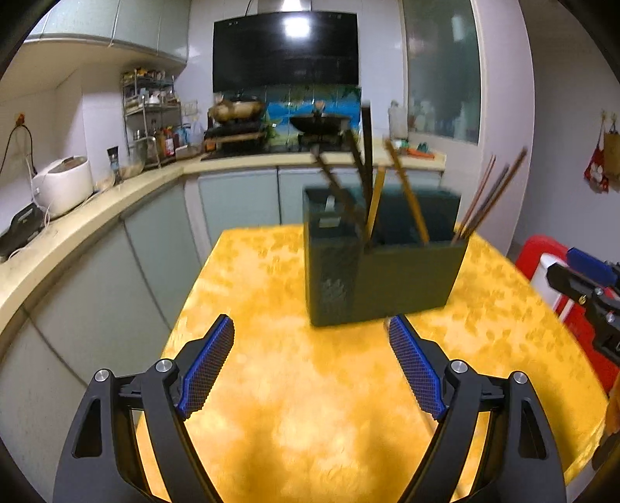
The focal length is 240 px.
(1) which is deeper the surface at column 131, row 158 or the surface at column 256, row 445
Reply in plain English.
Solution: Farther: the surface at column 131, row 158
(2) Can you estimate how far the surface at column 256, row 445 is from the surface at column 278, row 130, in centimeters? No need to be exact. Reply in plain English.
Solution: 152 centimetres or so.
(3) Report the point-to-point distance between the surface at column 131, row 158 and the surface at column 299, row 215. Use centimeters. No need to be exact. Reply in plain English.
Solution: Roughly 98 centimetres in a straight line.
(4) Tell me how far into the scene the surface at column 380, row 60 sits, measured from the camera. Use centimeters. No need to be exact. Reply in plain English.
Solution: Depth: 107 centimetres.
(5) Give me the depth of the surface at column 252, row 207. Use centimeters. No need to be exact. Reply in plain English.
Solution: The depth is 103 centimetres.
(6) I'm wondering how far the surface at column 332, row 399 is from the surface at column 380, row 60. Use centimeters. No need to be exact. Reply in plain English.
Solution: Close to 168 centimetres.
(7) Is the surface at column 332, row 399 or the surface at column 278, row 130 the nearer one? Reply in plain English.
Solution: Looks like the surface at column 332, row 399.
